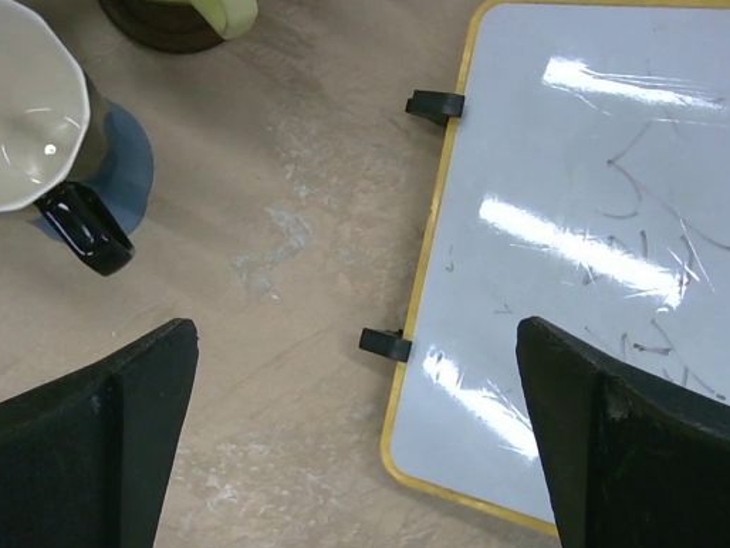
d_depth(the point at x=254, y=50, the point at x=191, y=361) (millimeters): 191
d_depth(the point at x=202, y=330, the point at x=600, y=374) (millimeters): 232
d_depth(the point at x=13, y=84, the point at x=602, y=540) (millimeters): 175
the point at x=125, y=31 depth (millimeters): 314
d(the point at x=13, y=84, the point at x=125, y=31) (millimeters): 71
